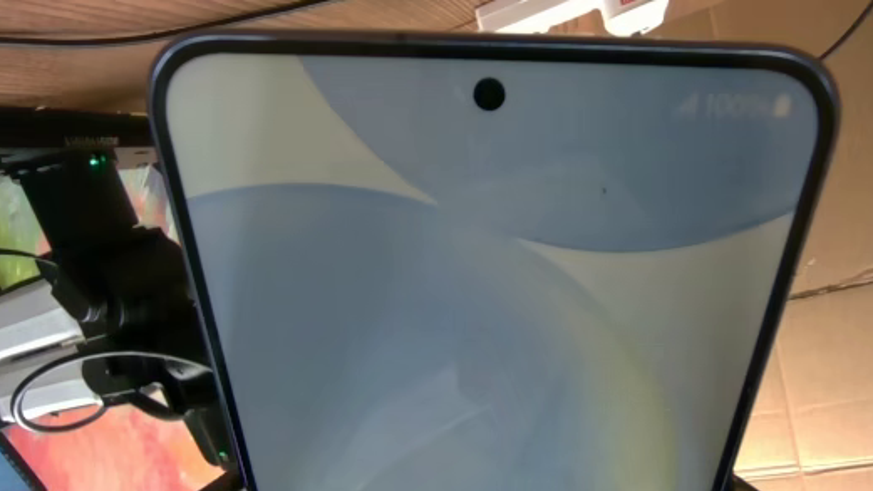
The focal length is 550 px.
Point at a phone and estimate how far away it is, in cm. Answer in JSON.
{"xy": [493, 217], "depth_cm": 6.2}
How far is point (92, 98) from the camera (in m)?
0.386
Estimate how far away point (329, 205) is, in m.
0.062
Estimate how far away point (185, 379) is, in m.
0.414
